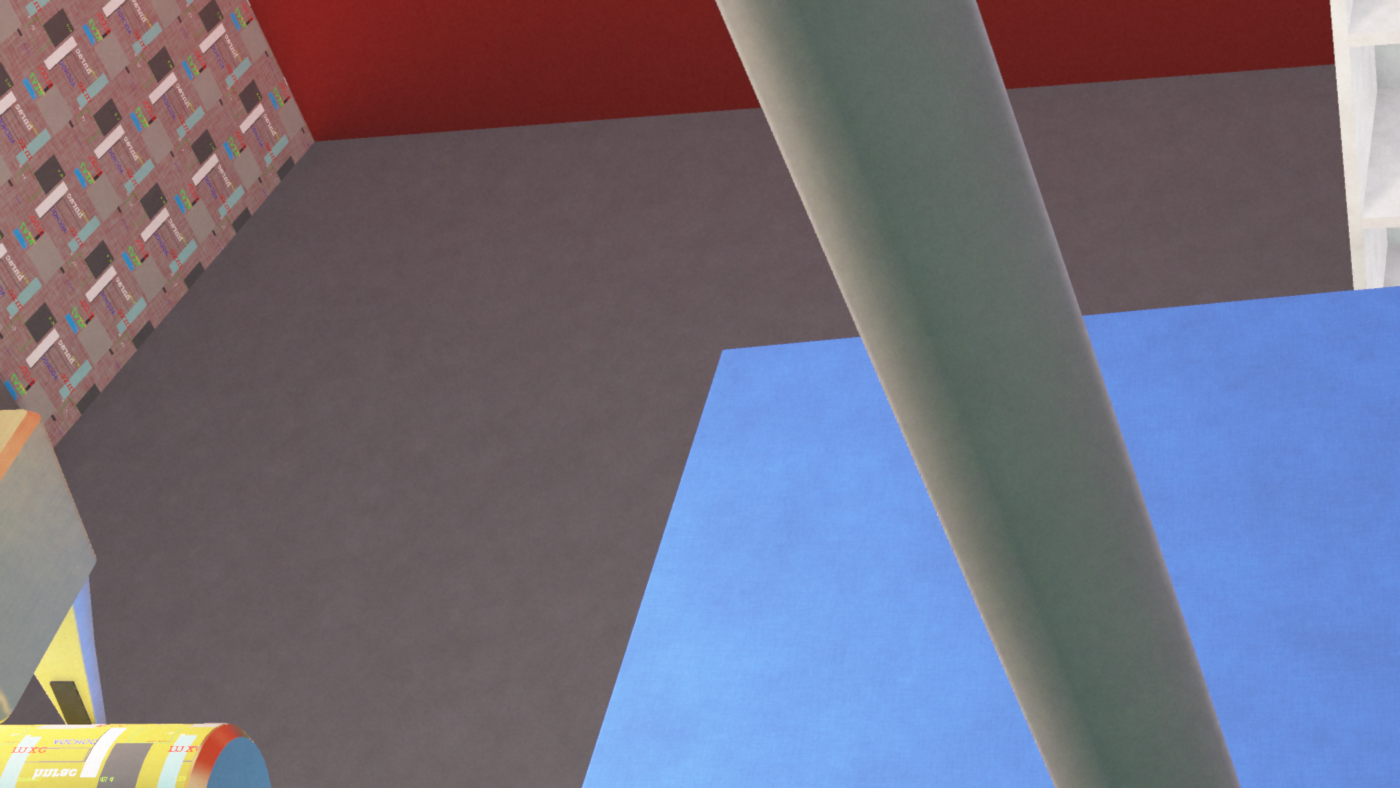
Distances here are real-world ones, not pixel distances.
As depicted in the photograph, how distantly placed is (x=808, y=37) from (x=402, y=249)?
9.317 feet

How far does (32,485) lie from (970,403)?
0.26m

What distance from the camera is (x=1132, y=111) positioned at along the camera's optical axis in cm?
284.4

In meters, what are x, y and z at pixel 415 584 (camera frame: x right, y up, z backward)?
(-0.381, -0.255, -2.431)

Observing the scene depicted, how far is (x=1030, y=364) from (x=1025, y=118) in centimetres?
256.5

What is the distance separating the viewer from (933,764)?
2.900 feet

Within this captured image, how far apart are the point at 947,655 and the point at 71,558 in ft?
1.71

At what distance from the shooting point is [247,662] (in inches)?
94.58

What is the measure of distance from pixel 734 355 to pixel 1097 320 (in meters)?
0.24

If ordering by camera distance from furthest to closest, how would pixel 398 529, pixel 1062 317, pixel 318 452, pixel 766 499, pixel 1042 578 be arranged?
1. pixel 318 452
2. pixel 398 529
3. pixel 766 499
4. pixel 1042 578
5. pixel 1062 317

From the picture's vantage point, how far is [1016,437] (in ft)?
1.44

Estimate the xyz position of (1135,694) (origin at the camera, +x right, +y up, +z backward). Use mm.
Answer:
(119, -82, -494)

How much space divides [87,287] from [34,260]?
0.12 m

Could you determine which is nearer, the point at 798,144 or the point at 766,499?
the point at 798,144

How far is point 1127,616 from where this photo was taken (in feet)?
1.57

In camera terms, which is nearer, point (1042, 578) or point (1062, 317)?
point (1062, 317)

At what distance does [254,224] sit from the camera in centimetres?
339.2

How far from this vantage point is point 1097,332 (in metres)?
1.11

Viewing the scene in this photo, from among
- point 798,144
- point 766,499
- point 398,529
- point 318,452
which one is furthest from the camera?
point 318,452

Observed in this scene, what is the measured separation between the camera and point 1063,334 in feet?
1.42

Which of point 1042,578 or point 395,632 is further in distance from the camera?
point 395,632

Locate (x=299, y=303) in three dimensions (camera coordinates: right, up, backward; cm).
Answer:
(-68.7, 15.5, -311.1)

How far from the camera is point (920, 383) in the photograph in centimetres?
43.3
